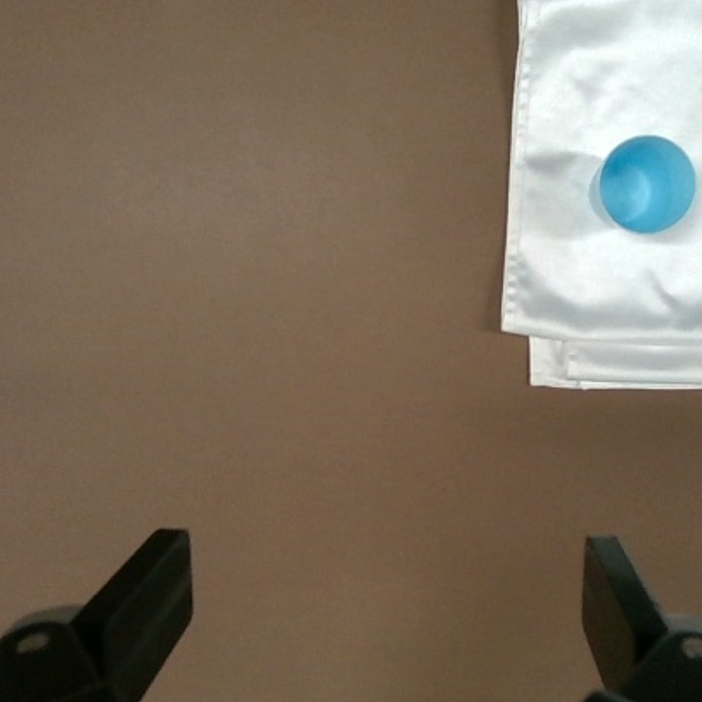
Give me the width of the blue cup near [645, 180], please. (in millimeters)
75
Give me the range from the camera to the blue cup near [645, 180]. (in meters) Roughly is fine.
0.54
